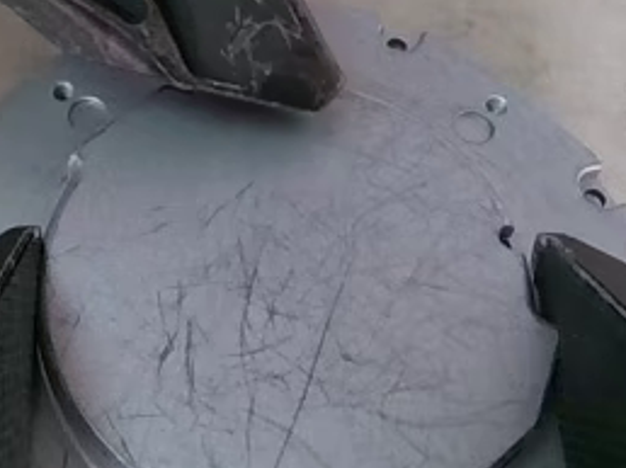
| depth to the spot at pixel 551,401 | 0.104 meters |
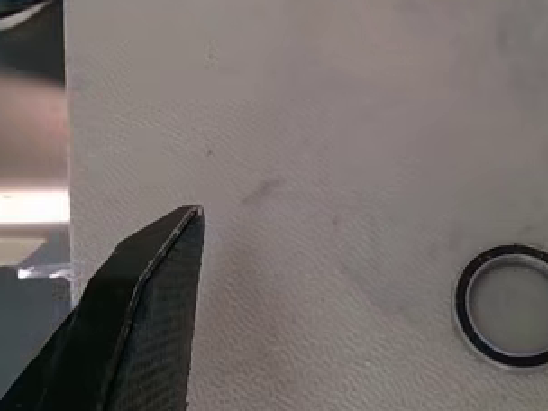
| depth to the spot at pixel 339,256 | 0.128 meters |
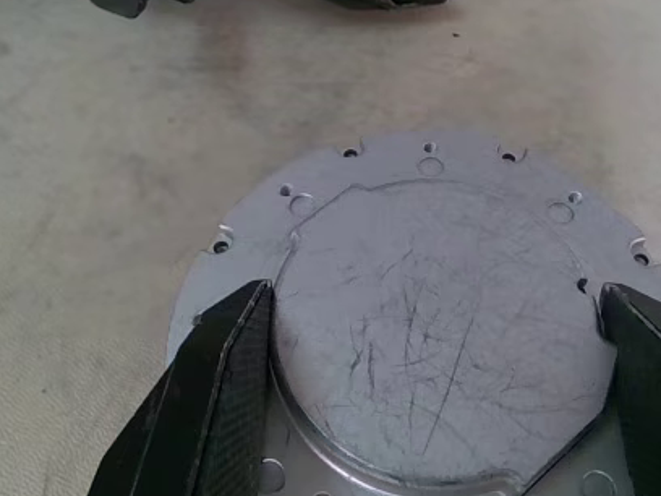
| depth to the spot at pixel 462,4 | 0.197 meters |
